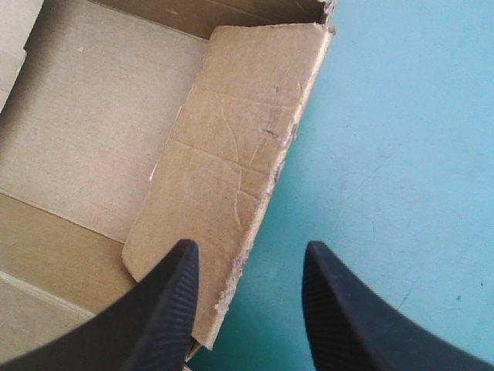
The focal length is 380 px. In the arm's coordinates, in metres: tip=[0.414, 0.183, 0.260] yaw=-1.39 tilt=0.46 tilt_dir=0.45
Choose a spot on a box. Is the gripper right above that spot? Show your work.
Box: pixel (151, 112)
Where the gripper would land: (275, 228)
Gap right in the image: about -0.099 m
Gap up in the image: about 0.089 m
Image right, in the arm's axes = (cos(yaw), sin(yaw)) = (cos(-1.39), sin(-1.39)) = (0.180, -0.984)
Image up, in the arm's axes = (-sin(yaw), cos(yaw)) = (0.984, 0.180)
Move = gap right * image right + gap up * image up = -0.099 * (0.180, -0.984) + 0.089 * (0.984, 0.180) = (0.070, 0.113) m
Target = tip + move = (0.414, 0.183) + (0.070, 0.113) = (0.484, 0.296) m
Length of the move = sqrt(0.070^2 + 0.113^2) = 0.133 m
Lined up (within 0.02 m)? 0.133 >= 0.02, so no
